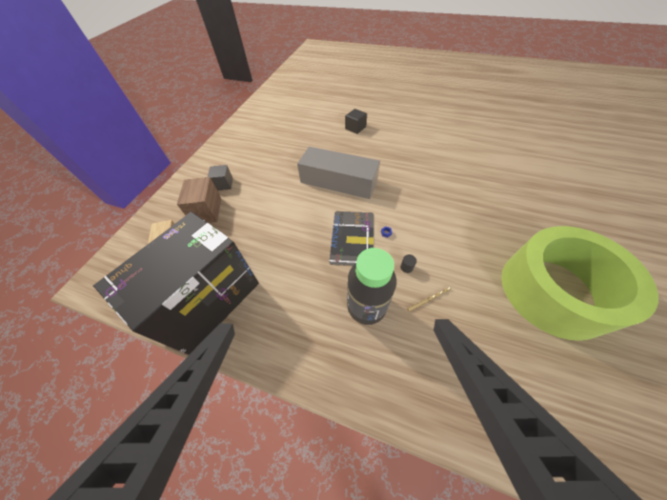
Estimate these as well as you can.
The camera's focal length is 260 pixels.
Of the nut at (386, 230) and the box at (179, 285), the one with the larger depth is the nut.
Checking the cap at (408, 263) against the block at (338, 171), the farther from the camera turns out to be the block.
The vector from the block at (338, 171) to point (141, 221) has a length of two hundred eighty-eight millimetres.
